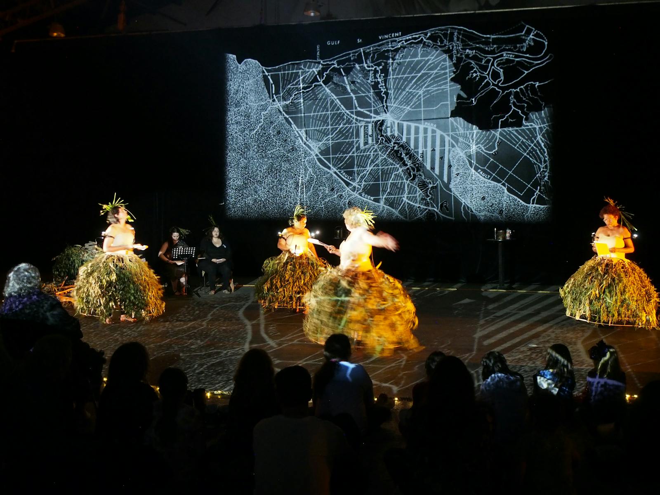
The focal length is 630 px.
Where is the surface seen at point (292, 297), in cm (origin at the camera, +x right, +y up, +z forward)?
(-41, -54, 680)

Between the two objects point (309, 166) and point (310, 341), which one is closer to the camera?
point (310, 341)

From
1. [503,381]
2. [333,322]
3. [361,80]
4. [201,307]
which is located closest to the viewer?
[503,381]

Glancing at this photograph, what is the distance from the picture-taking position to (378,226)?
873 cm

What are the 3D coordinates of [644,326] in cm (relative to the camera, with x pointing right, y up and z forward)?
(286, -72, 573)

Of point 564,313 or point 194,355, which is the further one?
point 564,313

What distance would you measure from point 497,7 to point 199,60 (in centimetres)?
432

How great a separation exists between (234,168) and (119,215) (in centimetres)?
310

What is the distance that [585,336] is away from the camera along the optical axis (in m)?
5.54

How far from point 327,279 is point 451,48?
450 cm

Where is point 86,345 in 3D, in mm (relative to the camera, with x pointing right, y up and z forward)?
(-1307, -523, 3379)

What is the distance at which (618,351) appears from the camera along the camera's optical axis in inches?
196

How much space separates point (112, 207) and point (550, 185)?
5.24 metres

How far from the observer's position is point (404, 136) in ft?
27.4

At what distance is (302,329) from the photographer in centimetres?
595

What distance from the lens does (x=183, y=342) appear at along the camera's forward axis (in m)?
5.45

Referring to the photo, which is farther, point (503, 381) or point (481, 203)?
point (481, 203)

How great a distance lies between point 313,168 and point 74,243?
4.43 m

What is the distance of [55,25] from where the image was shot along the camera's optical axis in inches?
349

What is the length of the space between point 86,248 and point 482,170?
17.0ft

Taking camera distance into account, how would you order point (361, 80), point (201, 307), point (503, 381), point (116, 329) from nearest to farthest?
1. point (503, 381)
2. point (116, 329)
3. point (201, 307)
4. point (361, 80)

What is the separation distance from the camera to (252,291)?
8.28m

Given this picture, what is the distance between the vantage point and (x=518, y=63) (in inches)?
311
